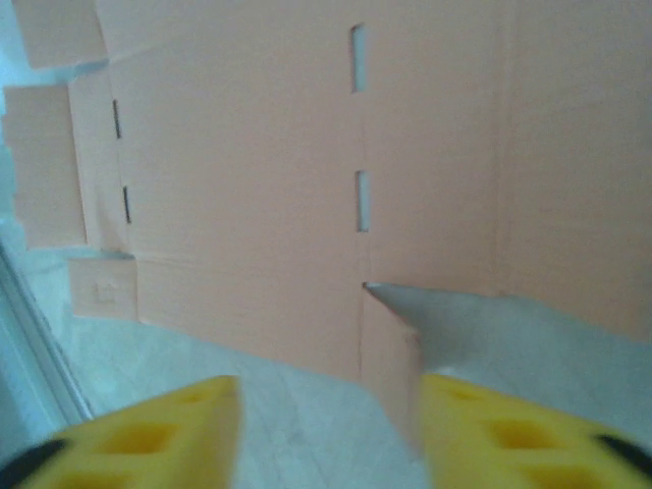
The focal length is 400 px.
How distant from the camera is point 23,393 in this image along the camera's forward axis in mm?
360

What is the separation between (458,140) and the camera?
11.3 cm

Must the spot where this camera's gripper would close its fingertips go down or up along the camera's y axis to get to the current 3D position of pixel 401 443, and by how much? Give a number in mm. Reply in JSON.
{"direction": "down", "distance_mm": 35}

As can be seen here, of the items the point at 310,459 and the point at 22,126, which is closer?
the point at 310,459

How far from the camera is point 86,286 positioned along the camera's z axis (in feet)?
0.84

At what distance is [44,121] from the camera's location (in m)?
0.26

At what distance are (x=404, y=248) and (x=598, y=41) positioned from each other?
2.79 inches

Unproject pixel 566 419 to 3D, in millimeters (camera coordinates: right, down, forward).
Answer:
(42, 30, 68)

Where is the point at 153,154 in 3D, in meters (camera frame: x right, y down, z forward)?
(-0.083, -0.045, 0.196)

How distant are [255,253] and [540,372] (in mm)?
110

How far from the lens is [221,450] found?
0.08 meters

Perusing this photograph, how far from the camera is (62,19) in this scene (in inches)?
8.85

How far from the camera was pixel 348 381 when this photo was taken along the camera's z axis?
5.87 inches

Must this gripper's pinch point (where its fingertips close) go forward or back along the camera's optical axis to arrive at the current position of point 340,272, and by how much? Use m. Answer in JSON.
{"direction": "forward", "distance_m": 0.051}

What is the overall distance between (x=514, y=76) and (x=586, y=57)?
0.01 m

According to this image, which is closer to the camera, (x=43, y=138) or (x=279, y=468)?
(x=279, y=468)

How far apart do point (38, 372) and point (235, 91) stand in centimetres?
31.5

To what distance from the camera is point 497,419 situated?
0.230 ft

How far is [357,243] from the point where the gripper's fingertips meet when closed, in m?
0.06

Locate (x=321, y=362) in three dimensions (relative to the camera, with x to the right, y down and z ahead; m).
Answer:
(0.000, 0.045, 0.155)

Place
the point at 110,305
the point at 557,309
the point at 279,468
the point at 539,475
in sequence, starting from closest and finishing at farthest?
the point at 539,475
the point at 557,309
the point at 279,468
the point at 110,305

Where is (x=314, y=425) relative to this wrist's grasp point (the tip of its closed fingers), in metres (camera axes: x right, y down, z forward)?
(-0.004, 0.038, 0.070)

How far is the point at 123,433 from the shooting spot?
0.231 feet

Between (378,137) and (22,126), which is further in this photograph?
(22,126)

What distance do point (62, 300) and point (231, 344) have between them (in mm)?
178

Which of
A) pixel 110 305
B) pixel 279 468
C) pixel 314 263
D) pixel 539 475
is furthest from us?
pixel 110 305

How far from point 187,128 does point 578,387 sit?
0.17 m
